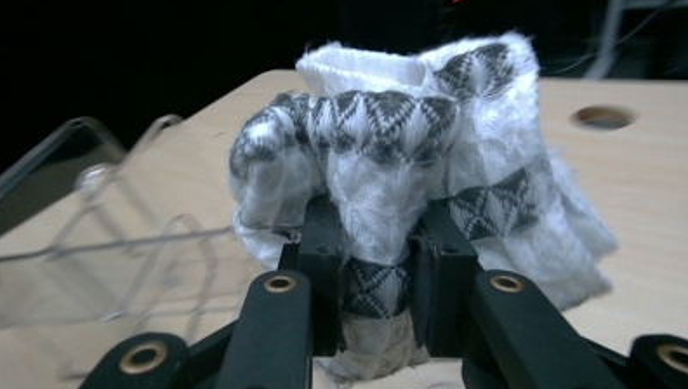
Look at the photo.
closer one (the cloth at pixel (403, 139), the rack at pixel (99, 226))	the cloth
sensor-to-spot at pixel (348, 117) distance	0.080 m
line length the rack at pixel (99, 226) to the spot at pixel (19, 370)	0.172 m
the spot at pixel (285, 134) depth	0.087 m
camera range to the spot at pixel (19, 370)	0.278 m
